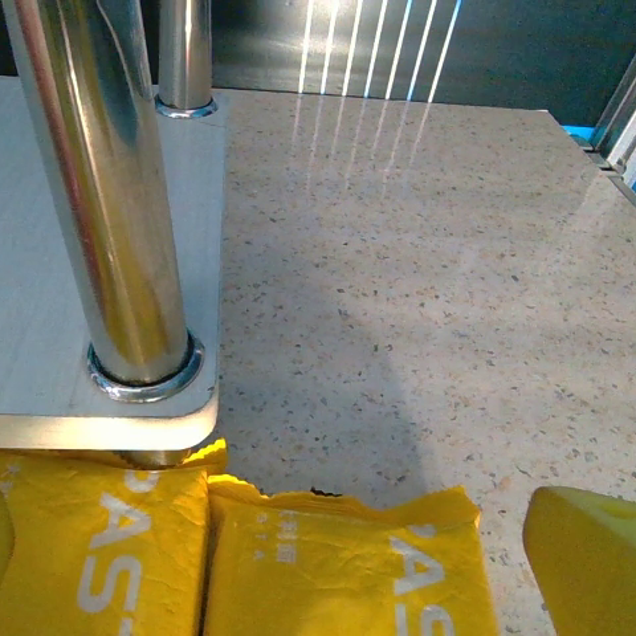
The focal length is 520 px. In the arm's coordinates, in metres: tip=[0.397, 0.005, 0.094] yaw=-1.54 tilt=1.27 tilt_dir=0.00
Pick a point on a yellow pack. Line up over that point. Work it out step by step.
Yellow pack: pixel (305, 563)
Where the gripper would land: (248, 616)
Offset right in the picture ≈ 0.015 m
Offset up in the picture ≈ 0.013 m
Picture right, in the arm's axes = (cos(yaw), sin(yaw)) = (cos(-1.54), sin(-1.54)) = (0.031, -1.000)
Picture up, in the arm's axes = (-sin(yaw), cos(yaw)) = (1.000, 0.031)
Move = offset right × picture right + offset up × picture up = 0.015 × (0.031, -1.000) + 0.013 × (1.000, 0.031) = (0.013, -0.015) m
New position = tip + move = (0.397, 0.005) + (0.013, -0.015) = (0.410, -0.010) m
Length of the move = √(0.013² + (-0.015)²) = 0.01985 m
Lined up before the move (within 0.02 m)? 0.01985 < 0.02, so yes
